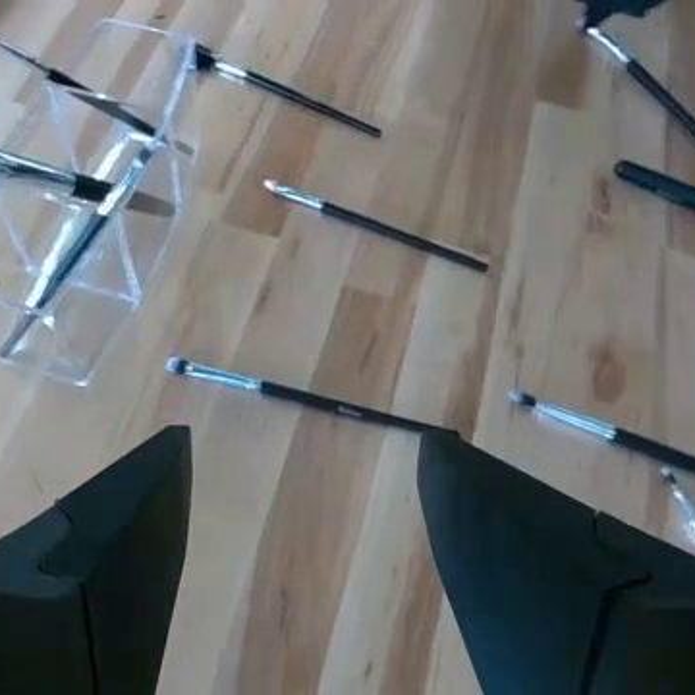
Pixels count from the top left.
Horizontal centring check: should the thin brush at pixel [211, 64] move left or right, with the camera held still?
Right
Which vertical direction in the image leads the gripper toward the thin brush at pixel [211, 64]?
Up
